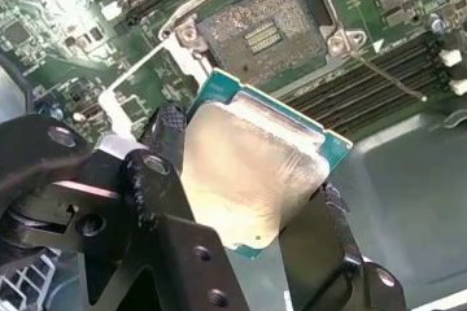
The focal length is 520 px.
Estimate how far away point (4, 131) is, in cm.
9.6
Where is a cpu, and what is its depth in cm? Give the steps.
Location: (251, 167)
Opposite edges: (185, 134), (304, 203)
Size in pixels = sqrt((304 - 185)**2 + (203 - 134)**2) = 138 px
True size ~ 4.0 cm
Distance = focal length * true size / size in pixels = 520 * 4.0 / 138 = 15.1 cm
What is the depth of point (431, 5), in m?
0.281
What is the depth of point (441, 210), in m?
0.258
